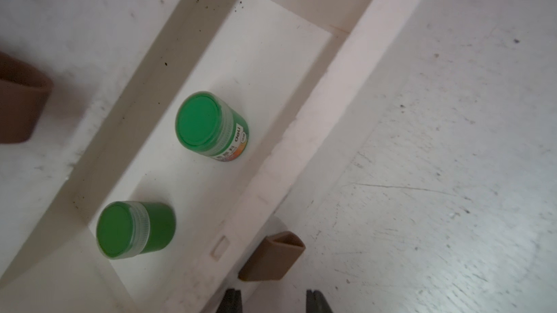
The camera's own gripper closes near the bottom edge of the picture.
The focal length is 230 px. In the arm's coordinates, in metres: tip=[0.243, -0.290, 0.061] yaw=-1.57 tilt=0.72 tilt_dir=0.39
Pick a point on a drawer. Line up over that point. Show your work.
Drawer: at (307, 116)
Where the gripper would land: (305, 276)
Gap right in the picture ≈ 0.019 m
Gap up in the picture ≈ 0.063 m
Picture right, in the arm's axes = (cos(yaw), sin(yaw)) = (cos(-1.57), sin(-1.57)) = (0.001, -1.000)
Picture up, in the arm's axes = (-sin(yaw), cos(yaw)) = (1.000, 0.001)
Move = gap right × picture right + gap up × picture up = 0.019 × (0.001, -1.000) + 0.063 × (1.000, 0.001) = (0.063, -0.019) m
New position = tip + move = (0.243, -0.290) + (0.063, -0.019) = (0.306, -0.309) m
Distance to move = √(0.063² + (-0.019)²) = 0.066 m
Lined up already (within 0.02 m)? 0.066 ≥ 0.02, so no
